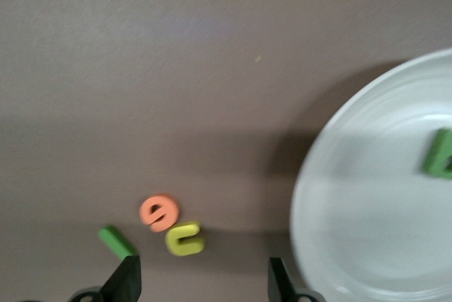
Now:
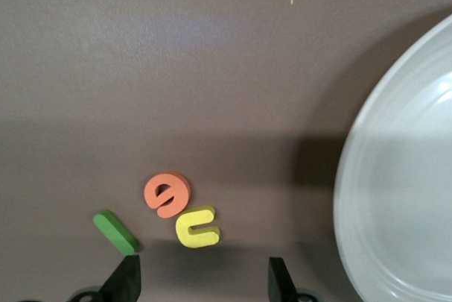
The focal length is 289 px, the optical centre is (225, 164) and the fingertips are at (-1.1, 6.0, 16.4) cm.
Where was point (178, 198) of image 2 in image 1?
[169, 216]
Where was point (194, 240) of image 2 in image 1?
[182, 249]
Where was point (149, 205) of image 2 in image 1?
[144, 221]
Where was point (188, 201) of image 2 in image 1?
[176, 218]
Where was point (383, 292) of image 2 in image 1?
[334, 289]
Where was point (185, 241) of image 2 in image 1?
[174, 250]
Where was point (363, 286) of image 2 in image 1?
[316, 283]
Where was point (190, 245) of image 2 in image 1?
[178, 254]
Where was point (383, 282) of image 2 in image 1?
[334, 280]
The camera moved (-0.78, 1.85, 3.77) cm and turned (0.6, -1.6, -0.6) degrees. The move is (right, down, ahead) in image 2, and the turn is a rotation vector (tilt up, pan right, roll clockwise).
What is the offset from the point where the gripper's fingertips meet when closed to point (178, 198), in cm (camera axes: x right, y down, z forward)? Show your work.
Match in image 1: (169, 216)
Lens distortion: small
Without the rotation = (169, 216) rotated by (-0.6, 1.6, 0.6) degrees = (177, 218)
Disparity in y = 218 - 198 = 20 px
Pixels from centre = 218 - 164 = 54 px
Depth = (focal length * move down - pixels from centre * move ahead) / disparity = (289 * 1.85 - 54 * 3.77) / 20 = (534.65 - 203.58) / 20 = 331.07 / 20 = 16.6 cm
Right of the camera = (x - centre x) * depth / focal length = (178 - 225) * 16.6 / 289 = -2.7 cm
Down from the camera = (y - centre y) * depth / focal length = (198 - 164) * 16.6 / 289 = 2.0 cm
Offset = (right, down, depth) - fingertips = (-2.7, 2.0, 16.6) - (-1.1, 6.0, 16.4) = (-1.6, -4.0, 0.2) cm
Is that point where the fingertips would close? no
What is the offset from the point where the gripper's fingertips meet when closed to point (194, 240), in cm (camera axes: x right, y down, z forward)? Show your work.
Match in image 1: (182, 249)
Lens distortion: small
Without the rotation = (182, 249) rotated by (-0.6, 1.6, 0.6) degrees = (189, 252)
Disparity in y = 252 - 240 = 12 px
Pixels from centre = 252 - 164 = 88 px
Depth = (focal length * move down - pixels from centre * move ahead) / disparity = (289 * 1.85 - 88 * 3.77) / 12 = (534.65 - 331.76) / 12 = 202.89 / 12 = 16.9 cm
Right of the camera = (x - centre x) * depth / focal length = (194 - 225) * 16.9 / 289 = -1.8 cm
Down from the camera = (y - centre y) * depth / focal length = (240 - 164) * 16.9 / 289 = 4.4 cm
Offset = (right, down, depth) - fingertips = (-1.8, 4.4, 16.9) - (-1.1, 6.0, 16.4) = (-0.7, -1.6, 0.5) cm
Is that point where the fingertips would close? maybe
